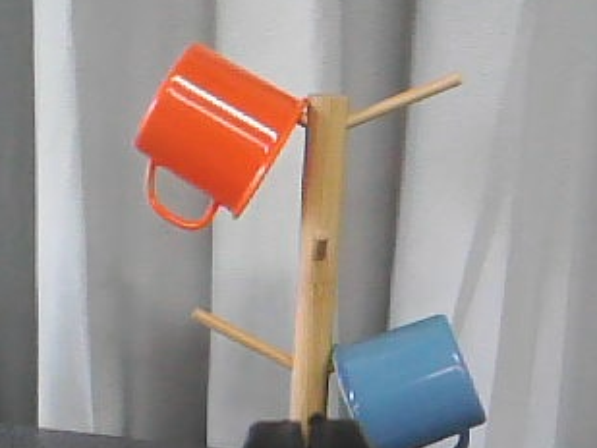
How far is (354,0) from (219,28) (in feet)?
0.309

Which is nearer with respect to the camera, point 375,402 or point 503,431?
point 375,402

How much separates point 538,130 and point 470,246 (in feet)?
0.293

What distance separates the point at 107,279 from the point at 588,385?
0.364 m

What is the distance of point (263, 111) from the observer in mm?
494

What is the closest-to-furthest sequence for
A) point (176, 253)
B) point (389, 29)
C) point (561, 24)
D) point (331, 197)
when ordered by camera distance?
point (331, 197), point (561, 24), point (389, 29), point (176, 253)

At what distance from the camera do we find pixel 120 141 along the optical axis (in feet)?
2.297

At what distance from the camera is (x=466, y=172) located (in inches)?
25.15

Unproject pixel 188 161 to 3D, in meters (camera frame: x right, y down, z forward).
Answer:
(-0.057, -0.033, 0.497)

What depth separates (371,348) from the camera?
53.1cm

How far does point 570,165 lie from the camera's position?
2.079 feet

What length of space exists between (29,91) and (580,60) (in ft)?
1.308

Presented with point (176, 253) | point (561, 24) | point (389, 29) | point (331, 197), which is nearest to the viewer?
point (331, 197)

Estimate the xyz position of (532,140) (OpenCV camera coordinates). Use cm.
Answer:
(15.3, -5.5, 62.5)

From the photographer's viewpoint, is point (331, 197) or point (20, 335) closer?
point (331, 197)

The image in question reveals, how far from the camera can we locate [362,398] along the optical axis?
50.9 centimetres

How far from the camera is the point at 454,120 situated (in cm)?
63.5

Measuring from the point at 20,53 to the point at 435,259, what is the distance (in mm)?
344

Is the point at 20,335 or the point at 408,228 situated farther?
the point at 20,335

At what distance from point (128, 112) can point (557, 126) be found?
0.303 meters

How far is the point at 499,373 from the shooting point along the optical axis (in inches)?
26.45

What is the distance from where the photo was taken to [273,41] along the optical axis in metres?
0.647

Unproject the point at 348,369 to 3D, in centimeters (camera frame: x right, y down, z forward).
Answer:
(2.8, 8.0, 52.0)
